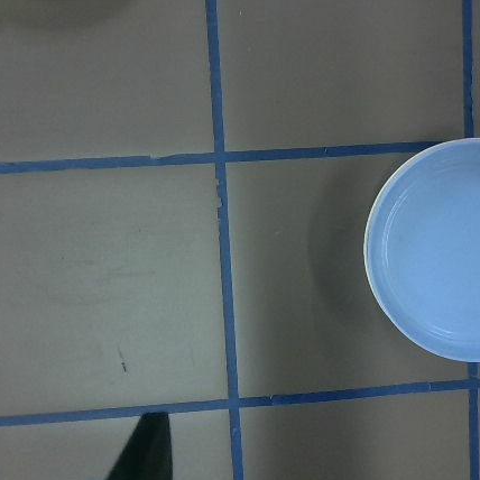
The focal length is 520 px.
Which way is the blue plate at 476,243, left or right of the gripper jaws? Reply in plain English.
Horizontally, the blue plate at 476,243 is offset from the gripper to the right.
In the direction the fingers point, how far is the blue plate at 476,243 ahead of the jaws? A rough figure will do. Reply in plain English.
In the gripper's forward direction, the gap from the tips to the blue plate at 476,243 measures 357mm.
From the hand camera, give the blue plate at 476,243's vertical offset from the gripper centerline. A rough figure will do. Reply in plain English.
Relative to where the jaws point in the wrist view, the blue plate at 476,243 is 8mm up.
